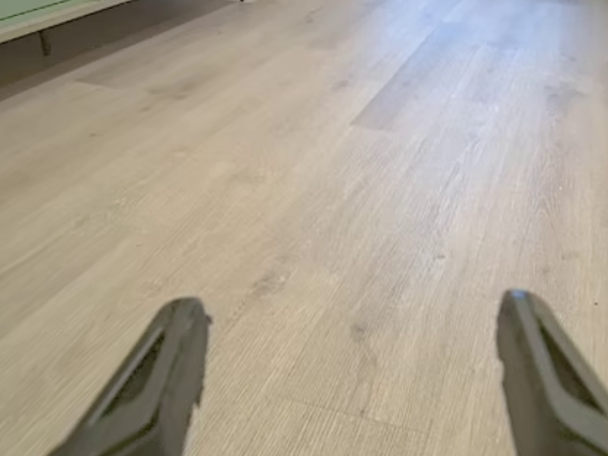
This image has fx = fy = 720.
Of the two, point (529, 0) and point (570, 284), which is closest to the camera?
That's point (570, 284).

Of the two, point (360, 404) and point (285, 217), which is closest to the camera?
That's point (360, 404).

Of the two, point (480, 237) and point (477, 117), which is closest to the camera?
That's point (480, 237).

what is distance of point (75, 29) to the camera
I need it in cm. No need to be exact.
That's 231 cm.

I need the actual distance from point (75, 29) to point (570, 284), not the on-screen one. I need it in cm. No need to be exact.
I get 180 cm.

